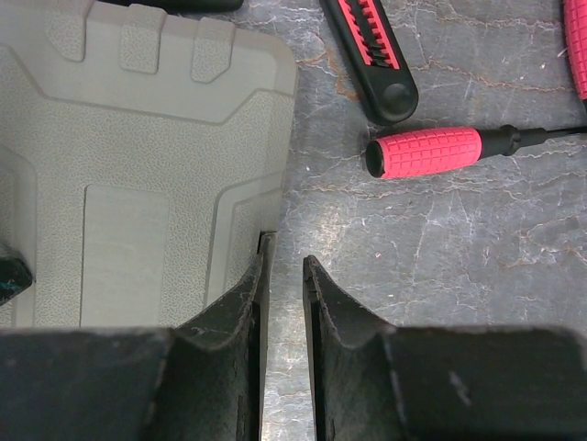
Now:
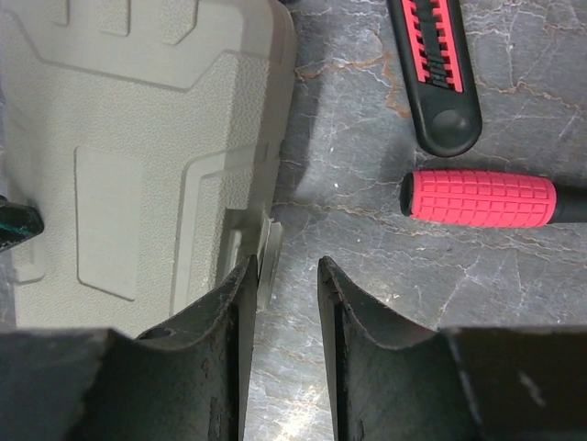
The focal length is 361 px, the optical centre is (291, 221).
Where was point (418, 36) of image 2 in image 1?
[357, 30]
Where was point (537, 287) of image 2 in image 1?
[478, 215]
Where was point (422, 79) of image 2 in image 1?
[368, 62]
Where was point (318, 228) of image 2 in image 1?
[299, 212]
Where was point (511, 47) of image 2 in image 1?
[418, 35]
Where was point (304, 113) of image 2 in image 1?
hidden
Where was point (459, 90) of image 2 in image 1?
[397, 67]
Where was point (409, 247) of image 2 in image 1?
[379, 209]
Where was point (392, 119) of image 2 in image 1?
[344, 103]
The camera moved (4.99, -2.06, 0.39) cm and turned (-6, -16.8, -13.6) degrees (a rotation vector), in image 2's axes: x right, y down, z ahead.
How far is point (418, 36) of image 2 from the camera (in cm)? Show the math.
Match in image 1: (357, 30)
Lens distortion: small
Corrected for the turn = (357, 30) rotated by (6, 16.8, 13.6) degrees = (544, -11)
Parallax in x = 544 - 418 = 126 px
Pixels from centre = 544 - 291 = 253 px
Depth = (focal length * move right - pixels from centre * move ahead) / parallax = (361 * 4.99 - 253 * 0.39) / 126 = (1801.39 - 98.67) / 126 = 1702.72 / 126 = 13.5 cm
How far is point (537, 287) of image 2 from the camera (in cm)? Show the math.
Match in image 1: (478, 215)
Lens distortion: small
Corrected for the turn = (478, 215) rotated by (6, 16.8, 13.6) degrees = (641, 241)
Parallax in x = 641 - 537 = 104 px
Pixels from centre = 641 - 291 = 350 px
Depth = (focal length * move right - pixels from centre * move ahead) / parallax = (361 * 4.99 - 350 * 0.39) / 104 = (1801.39 - 136.5) / 104 = 1664.89 / 104 = 16.0 cm
